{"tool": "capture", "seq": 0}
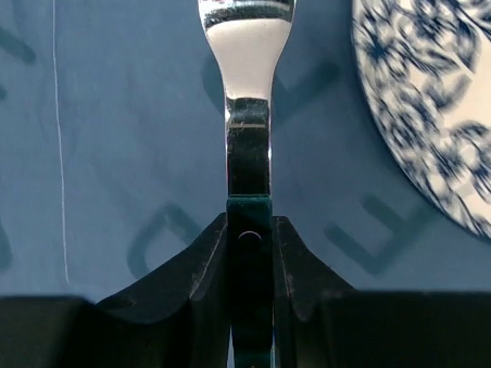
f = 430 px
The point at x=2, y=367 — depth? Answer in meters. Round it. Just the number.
0.03
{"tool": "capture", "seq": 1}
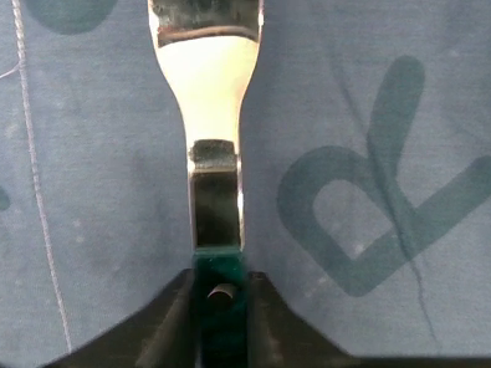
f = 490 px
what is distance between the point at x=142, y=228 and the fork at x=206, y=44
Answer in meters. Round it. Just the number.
0.06
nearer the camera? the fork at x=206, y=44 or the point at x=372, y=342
fork at x=206, y=44
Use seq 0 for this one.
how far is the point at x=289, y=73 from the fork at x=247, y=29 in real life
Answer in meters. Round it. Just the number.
0.08
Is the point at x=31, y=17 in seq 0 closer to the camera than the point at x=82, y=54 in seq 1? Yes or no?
no
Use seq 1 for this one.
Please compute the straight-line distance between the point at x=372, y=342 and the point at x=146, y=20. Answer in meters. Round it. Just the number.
0.11
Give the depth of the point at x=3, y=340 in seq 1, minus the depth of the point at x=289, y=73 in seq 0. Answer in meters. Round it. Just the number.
-0.04
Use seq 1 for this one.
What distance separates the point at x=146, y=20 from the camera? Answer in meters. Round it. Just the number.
0.13
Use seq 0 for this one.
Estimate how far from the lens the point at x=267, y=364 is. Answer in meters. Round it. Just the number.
0.12
